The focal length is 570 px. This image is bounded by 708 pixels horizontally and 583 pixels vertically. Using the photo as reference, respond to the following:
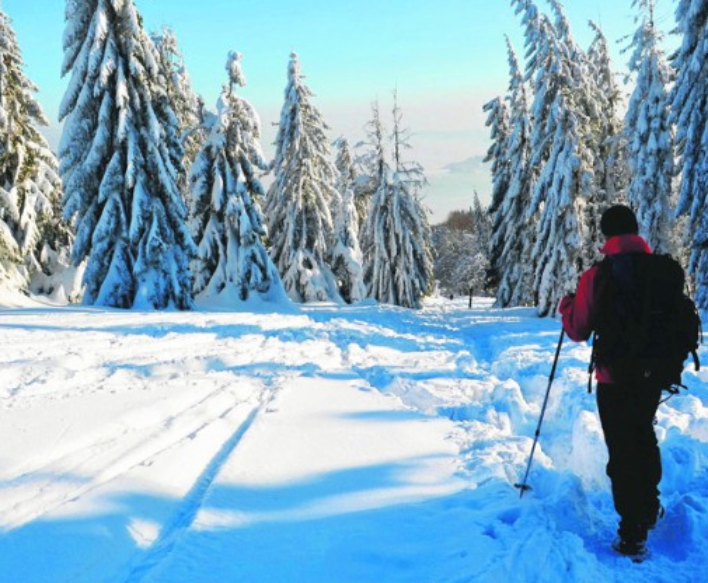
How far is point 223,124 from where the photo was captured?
23783mm

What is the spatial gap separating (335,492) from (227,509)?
87 centimetres

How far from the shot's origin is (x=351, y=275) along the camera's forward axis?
35.3 meters

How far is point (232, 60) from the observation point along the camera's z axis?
2496 cm

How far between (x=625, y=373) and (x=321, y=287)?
26999mm

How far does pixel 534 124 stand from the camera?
2658 centimetres

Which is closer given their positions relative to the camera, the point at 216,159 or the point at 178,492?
the point at 178,492

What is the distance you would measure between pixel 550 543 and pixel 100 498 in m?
3.06

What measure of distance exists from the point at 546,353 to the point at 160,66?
638 inches

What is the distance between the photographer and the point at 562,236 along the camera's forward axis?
24379 millimetres

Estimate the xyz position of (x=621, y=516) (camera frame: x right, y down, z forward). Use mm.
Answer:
(1965, 1653, 4226)

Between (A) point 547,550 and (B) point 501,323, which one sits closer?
(A) point 547,550

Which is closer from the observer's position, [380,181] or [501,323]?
[501,323]

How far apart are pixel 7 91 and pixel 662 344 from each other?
25303mm

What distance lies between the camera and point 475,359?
458 inches

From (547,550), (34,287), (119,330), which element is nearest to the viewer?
(547,550)

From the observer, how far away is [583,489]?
4.67 m

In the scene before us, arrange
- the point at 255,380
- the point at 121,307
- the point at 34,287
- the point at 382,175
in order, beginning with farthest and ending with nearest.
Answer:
the point at 382,175 → the point at 34,287 → the point at 121,307 → the point at 255,380

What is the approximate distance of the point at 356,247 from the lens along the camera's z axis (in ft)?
125

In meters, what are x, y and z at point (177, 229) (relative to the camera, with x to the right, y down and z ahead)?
(-6.13, -2.16, 19.89)

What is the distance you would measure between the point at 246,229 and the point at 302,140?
895 cm

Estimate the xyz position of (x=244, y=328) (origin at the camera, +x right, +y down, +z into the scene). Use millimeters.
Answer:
(-2585, 879, 13525)

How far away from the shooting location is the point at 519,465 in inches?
202
